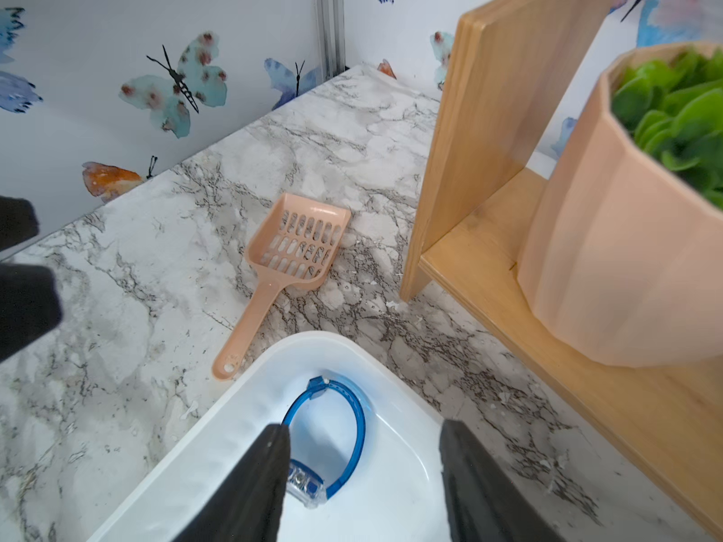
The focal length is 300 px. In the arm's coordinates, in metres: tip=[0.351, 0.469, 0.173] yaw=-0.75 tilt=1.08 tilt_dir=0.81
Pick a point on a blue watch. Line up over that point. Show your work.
Blue watch: at (311, 490)
Going straight down, the gripper lands at: (352, 472)
Offset right in the image ≈ -0.026 m
Offset up in the image ≈ -0.010 m
Image right, in the arm's axes = (cos(yaw), sin(yaw)) = (cos(-0.75), sin(-0.75)) = (0.732, -0.682)
Image up, in the arm's axes = (-sin(yaw), cos(yaw)) = (0.682, 0.732)
Move = offset right × image right + offset up × image up = -0.026 × (0.732, -0.682) + (-0.010) × (0.682, 0.732) = (-0.026, 0.010) m
Target = tip + move = (0.351, 0.469) + (-0.026, 0.010) = (0.325, 0.479) m
Distance to move = √((-0.026)² + 0.010²) = 0.028 m
Lined up before the move (within 0.02 m)? 0.028 ≥ 0.02, so no
